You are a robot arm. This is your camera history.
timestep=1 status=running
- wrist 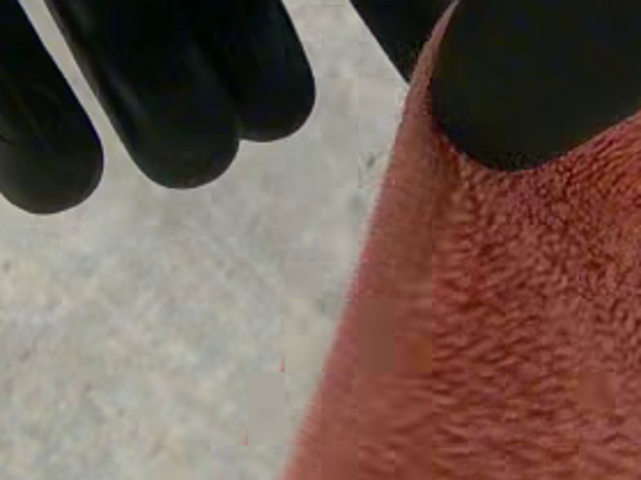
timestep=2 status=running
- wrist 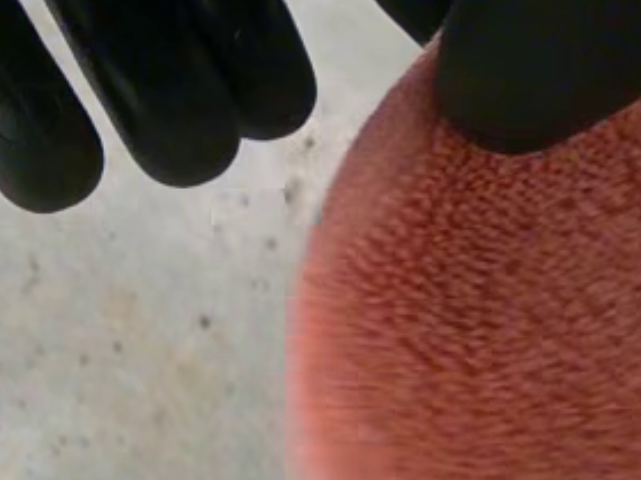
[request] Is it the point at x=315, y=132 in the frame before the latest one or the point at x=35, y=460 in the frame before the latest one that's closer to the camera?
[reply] the point at x=35, y=460 in the frame before the latest one
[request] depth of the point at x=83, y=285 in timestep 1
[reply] about 66.9cm
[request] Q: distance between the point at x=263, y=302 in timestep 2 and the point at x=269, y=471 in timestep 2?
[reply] about 10.5cm
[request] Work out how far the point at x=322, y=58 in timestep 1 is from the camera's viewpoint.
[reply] about 75.6cm
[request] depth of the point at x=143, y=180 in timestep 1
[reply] about 69.1cm
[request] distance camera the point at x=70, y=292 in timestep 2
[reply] about 60.4cm
